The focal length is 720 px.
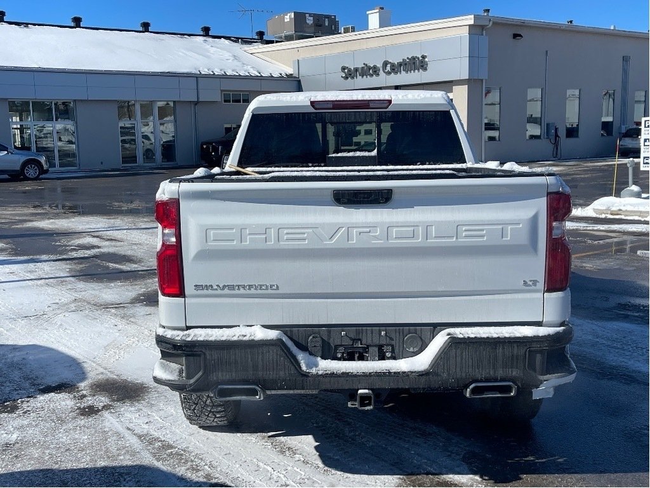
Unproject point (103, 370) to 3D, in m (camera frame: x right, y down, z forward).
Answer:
(-1.81, 1.03, 5.88)

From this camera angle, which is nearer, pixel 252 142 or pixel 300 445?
pixel 300 445

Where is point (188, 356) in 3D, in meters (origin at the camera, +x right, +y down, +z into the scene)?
(-0.71, 0.59, 3.75)

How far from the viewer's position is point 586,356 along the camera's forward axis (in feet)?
19.8

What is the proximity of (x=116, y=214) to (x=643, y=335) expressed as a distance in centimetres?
1252

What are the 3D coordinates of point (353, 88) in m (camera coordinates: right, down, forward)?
(1.41, -7.60, 35.16)

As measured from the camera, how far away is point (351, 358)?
3.83 metres

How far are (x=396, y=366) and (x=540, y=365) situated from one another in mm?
748

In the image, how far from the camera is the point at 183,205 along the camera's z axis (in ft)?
12.1

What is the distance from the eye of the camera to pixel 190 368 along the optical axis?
12.3ft

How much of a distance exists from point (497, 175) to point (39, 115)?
32.2 m

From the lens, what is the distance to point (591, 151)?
3788cm

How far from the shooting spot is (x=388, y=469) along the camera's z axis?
405 cm

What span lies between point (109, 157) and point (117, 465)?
31.9 m

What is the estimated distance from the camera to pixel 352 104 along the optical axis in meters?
5.58

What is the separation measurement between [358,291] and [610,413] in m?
2.27

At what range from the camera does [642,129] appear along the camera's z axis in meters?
15.2

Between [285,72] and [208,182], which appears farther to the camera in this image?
[285,72]

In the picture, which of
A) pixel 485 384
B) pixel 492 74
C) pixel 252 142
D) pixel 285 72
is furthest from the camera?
pixel 285 72

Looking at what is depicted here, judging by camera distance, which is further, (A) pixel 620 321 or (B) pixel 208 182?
(A) pixel 620 321

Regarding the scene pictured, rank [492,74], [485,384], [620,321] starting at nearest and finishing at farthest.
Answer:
[485,384], [620,321], [492,74]

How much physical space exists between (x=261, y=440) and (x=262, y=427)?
213 millimetres

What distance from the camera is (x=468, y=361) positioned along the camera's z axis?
370 cm
